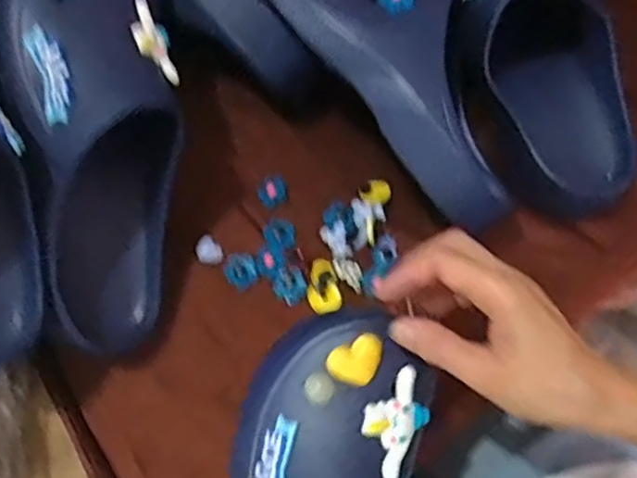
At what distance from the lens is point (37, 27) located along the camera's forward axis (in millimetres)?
409

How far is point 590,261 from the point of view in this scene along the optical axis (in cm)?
51.9

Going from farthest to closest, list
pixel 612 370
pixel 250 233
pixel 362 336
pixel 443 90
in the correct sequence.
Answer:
1. pixel 250 233
2. pixel 443 90
3. pixel 362 336
4. pixel 612 370

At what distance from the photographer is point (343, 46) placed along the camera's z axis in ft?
1.52

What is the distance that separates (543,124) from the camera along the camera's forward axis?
520 mm

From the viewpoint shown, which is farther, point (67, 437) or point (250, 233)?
point (250, 233)

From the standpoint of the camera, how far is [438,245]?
1.212ft

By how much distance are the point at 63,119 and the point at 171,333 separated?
0.18 meters

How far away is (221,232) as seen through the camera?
52.4 cm

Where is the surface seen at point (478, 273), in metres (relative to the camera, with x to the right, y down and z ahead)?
(0.086, 0.019, 0.351)

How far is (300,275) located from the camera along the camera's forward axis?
504mm

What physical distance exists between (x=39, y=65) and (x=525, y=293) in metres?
0.33

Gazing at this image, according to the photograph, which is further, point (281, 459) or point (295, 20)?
point (295, 20)

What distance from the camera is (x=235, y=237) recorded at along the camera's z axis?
52.1 centimetres

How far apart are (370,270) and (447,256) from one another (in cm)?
14.5

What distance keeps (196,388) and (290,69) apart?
0.836 ft

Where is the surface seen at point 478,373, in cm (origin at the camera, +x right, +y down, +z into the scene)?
(8.6, 7.3, 34.9)

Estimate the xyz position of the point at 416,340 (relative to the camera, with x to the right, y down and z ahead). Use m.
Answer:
(0.054, 0.057, 0.360)

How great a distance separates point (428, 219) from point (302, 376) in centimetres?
19.0

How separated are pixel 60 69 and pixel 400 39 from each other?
23.6 cm

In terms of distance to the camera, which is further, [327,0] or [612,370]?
[327,0]

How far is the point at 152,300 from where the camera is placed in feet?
1.50

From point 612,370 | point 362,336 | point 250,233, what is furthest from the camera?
point 250,233
